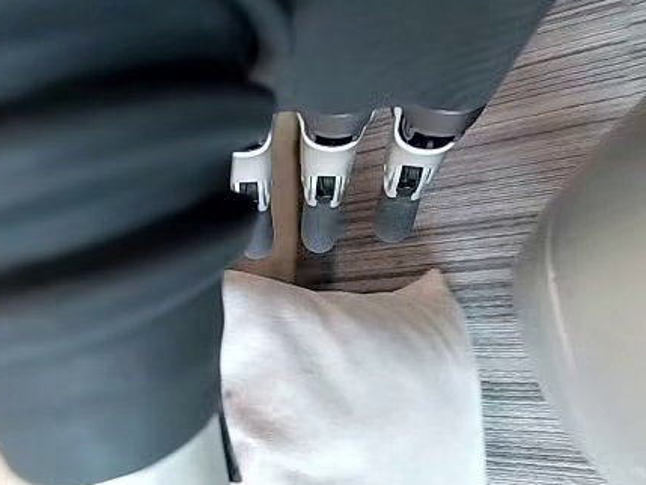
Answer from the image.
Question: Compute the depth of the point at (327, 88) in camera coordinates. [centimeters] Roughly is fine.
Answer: I'd say 9 centimeters.

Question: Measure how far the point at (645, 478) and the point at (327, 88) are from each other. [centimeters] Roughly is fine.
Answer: Close to 11 centimeters.

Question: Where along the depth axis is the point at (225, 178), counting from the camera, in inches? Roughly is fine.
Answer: Estimated at 3 inches.

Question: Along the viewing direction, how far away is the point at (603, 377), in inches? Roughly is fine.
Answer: Around 4 inches.

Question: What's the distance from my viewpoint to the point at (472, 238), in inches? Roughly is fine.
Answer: It's 22 inches away.

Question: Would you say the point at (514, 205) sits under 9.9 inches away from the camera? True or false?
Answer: False.

